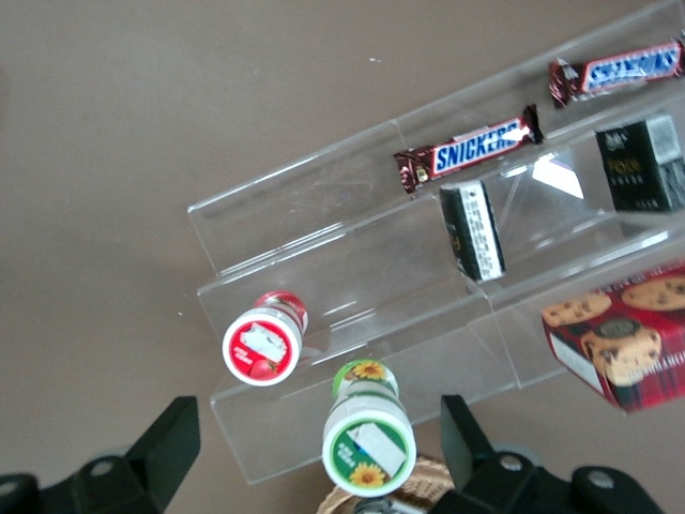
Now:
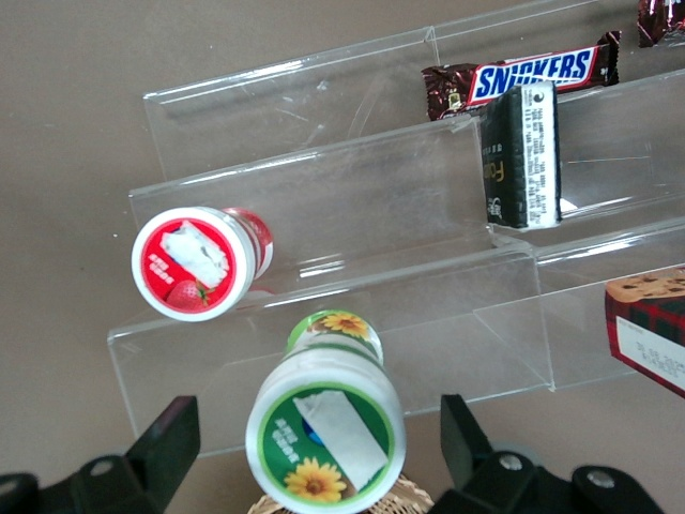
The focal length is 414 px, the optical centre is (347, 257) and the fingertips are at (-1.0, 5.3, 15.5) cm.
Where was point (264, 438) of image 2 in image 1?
[334, 456]
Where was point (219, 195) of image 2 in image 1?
[262, 283]
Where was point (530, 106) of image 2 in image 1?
[468, 200]
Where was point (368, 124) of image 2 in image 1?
[360, 199]
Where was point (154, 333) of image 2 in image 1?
[242, 394]
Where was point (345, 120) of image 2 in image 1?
[341, 200]
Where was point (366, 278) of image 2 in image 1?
[377, 333]
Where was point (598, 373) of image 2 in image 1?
[550, 369]
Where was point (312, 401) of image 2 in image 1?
[357, 431]
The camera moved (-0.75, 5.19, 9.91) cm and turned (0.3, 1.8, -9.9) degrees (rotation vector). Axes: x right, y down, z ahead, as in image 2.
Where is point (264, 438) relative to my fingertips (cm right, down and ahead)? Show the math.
Same point in image 1: (334, 456)
Lens distortion: small, but the point shifts too little to triangulate reliably
Depth ~ 13.5 cm
Right of the camera = (x - centre x) * depth / focal length = (264 - 347) * 13.5 / 414 = -2.7 cm
Down from the camera = (y - centre y) * depth / focal length = (438 - 257) * 13.5 / 414 = 5.9 cm
From the fingertips = (right, down, depth) - fingertips = (-2.7, 5.9, 13.5) - (-1.0, 5.3, 15.5) = (-1.7, 0.6, -2.0) cm
Between the fingers? yes
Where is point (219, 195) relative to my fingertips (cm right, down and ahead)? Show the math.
Same point in image 1: (262, 283)
Lens distortion: small
Corrected for the turn = (262, 283) rotated by (-0.3, -1.8, 9.9) degrees = (245, 269)
Parallax in y = 269 - 195 = 74 px
Pixels from centre = 269 - 257 = 12 px
Depth = (focal length * move down - pixels from centre * move ahead) / parallax = (414 * 5.19 - 12 * 9.91) / 74 = (2148.66 - 118.92) / 74 = 2029.74 / 74 = 27.4 cm
Right of the camera = (x - centre x) * depth / focal length = (219 - 347) * 27.4 / 414 = -8.5 cm
Down from the camera = (y - centre y) * depth / focal length = (195 - 257) * 27.4 / 414 = -4.1 cm
From the fingertips = (right, down, depth) - fingertips = (-8.5, -4.1, 27.4) - (-1.0, 5.3, 15.5) = (-7.5, -9.4, 11.9) cm
Between the fingers? no
